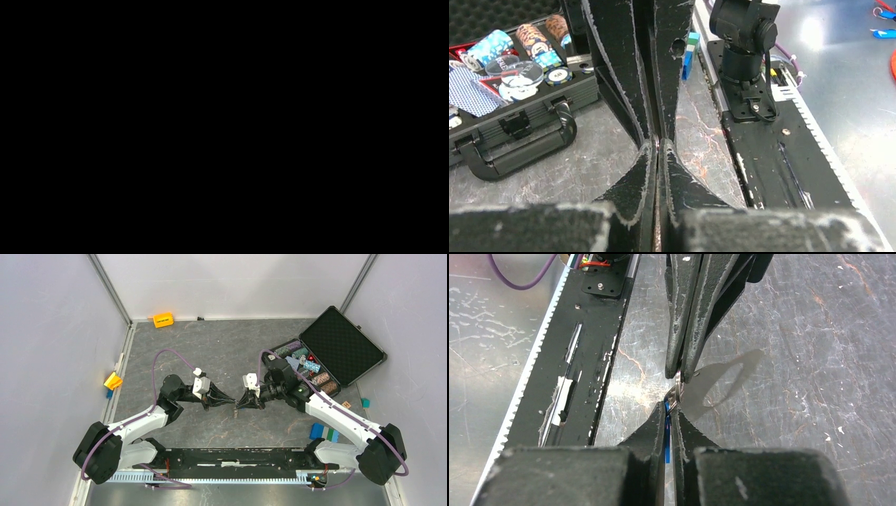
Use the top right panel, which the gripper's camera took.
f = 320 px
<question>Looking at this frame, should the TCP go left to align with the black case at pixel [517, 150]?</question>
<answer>yes</answer>
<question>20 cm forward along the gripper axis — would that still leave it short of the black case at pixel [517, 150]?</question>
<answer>no</answer>
